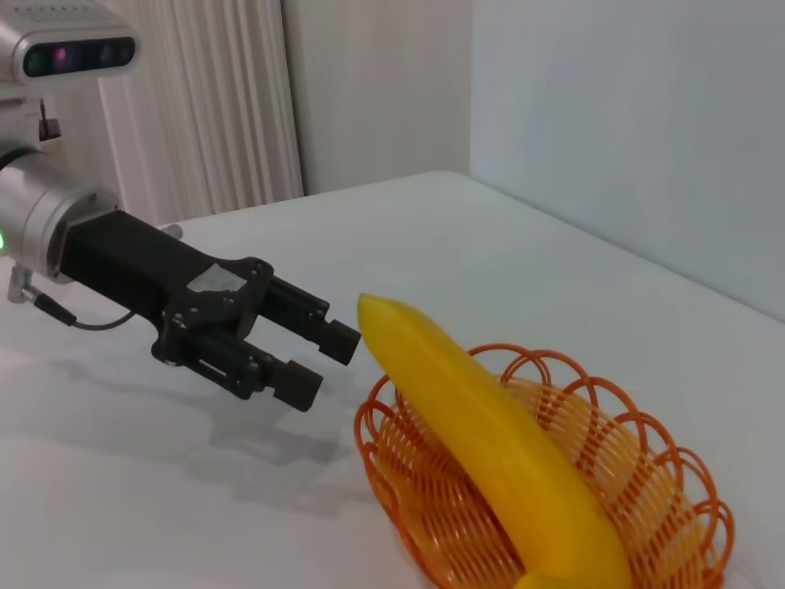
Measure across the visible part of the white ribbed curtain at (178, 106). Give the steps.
True size ≈ 34.3 cm
Endpoints: (103, 116), (289, 92)
Size in pixels = √((289 - 103)² + (116 - 92)²) = 188 px
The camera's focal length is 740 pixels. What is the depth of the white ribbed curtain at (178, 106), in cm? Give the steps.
Distance = focal length · true size / size in pixels = 740 · 34.3 / 188 = 135.0 cm
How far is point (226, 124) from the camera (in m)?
1.44
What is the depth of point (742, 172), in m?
0.48
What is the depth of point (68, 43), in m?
0.31
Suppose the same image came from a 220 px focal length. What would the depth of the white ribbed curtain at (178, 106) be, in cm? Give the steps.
Distance = focal length · true size / size in pixels = 220 · 34.3 / 188 = 40.1 cm
